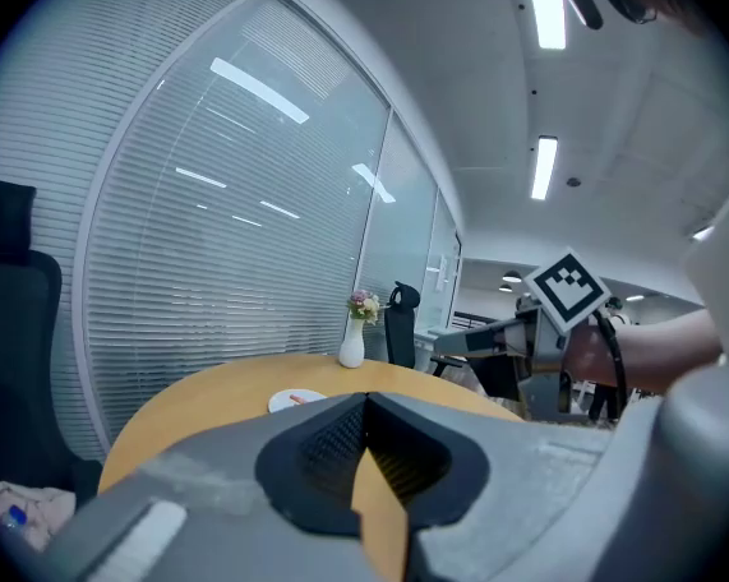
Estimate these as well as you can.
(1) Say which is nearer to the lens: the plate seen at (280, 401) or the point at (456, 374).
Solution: the plate seen at (280, 401)
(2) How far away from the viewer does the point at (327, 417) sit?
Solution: 7.4 centimetres
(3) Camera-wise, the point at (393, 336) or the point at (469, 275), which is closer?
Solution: the point at (393, 336)
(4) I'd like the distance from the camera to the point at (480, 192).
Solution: 290.6 centimetres
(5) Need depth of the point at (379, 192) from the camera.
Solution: 110.8 centimetres
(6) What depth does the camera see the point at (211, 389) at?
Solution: 35.9 centimetres
